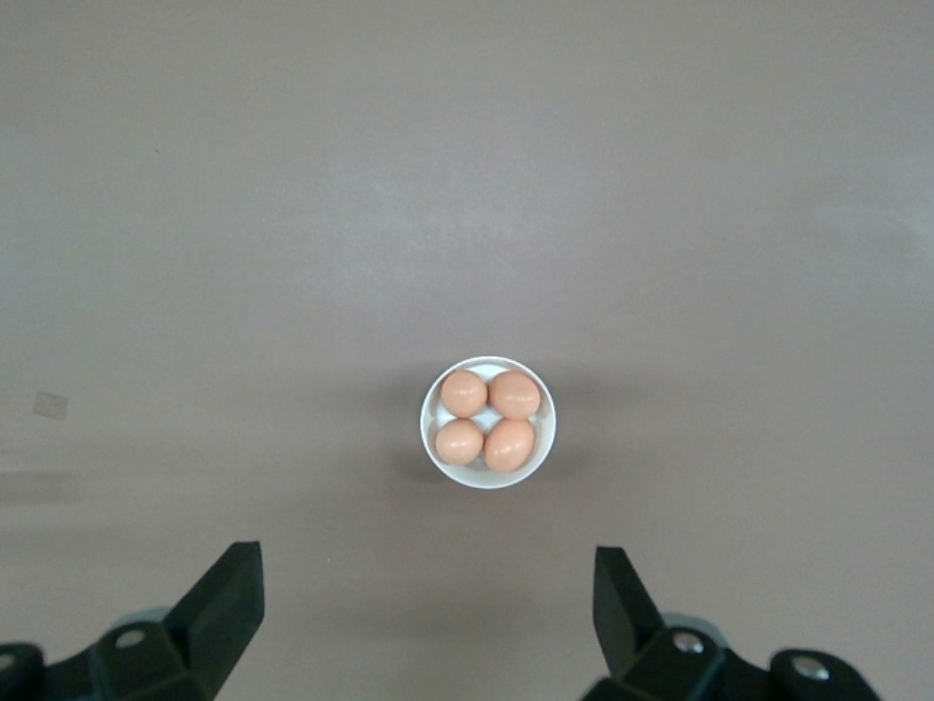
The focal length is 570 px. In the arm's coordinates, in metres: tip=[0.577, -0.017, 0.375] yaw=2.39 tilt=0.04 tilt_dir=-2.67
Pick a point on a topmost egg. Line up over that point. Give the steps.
Topmost egg: at (461, 387)
Going straight down, the gripper lands at: (449, 393)
Offset right in the picture ≈ 0.011 m
Offset up in the picture ≈ 0.005 m
Picture right, in the arm's axes = (cos(yaw), sin(yaw)) = (cos(2.39), sin(2.39)) = (-0.731, 0.683)
Picture up, in the arm's axes = (-sin(yaw), cos(yaw)) = (-0.683, -0.731)
Move = offset right × picture right + offset up × picture up = 0.011 × (-0.731, 0.683) + 0.005 × (-0.683, -0.731) = (-0.011, 0.004) m
New position = tip + move = (0.577, -0.017) + (-0.011, 0.004) = (0.566, -0.013) m
Distance to move = √((-0.011)² + 0.004²) = 0.012 m
Lined up already (within 0.02 m)? 0.012 < 0.02, so yes
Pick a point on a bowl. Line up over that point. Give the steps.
Bowl: at (475, 475)
Going straight down, the gripper lands at: (449, 393)
Offset right in the picture ≈ 0.021 m
Offset up in the picture ≈ -0.078 m
Picture right, in the arm's axes = (cos(yaw), sin(yaw)) = (cos(2.39), sin(2.39)) = (-0.731, 0.683)
Picture up, in the arm's axes = (-sin(yaw), cos(yaw)) = (-0.683, -0.731)
Move = offset right × picture right + offset up × picture up = 0.021 × (-0.731, 0.683) + (-0.078) × (-0.683, -0.731) = (0.038, 0.071) m
New position = tip + move = (0.577, -0.017) + (0.038, 0.071) = (0.615, 0.054) m
Distance to move = √(0.038² + 0.071²) = 0.081 m
Lined up already (within 0.02 m)? 0.081 ≥ 0.02, so no
